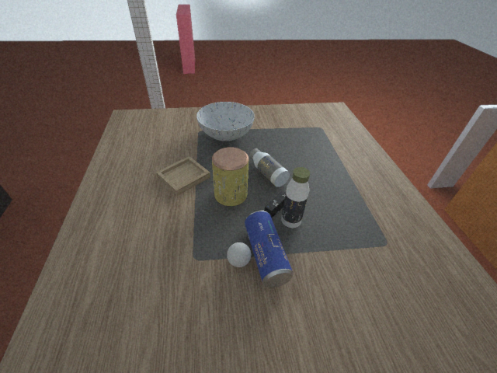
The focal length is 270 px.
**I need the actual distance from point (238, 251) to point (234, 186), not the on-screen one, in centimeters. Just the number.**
14.2

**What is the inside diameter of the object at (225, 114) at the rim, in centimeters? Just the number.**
15.7

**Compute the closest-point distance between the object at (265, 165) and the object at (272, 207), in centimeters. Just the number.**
3.3

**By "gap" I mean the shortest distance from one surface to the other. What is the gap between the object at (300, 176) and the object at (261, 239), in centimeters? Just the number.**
3.0

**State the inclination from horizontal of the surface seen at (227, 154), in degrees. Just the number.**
0

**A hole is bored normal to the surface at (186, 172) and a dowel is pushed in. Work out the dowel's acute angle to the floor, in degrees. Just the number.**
90

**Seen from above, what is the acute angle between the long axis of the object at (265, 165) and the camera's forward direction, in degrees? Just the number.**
35

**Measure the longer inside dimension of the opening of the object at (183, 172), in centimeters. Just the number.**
7.9

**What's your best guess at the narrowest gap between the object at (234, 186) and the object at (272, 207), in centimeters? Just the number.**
5.5

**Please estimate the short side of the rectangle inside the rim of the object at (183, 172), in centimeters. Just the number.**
7.0

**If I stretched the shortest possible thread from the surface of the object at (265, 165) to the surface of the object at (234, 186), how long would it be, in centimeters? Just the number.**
5.8

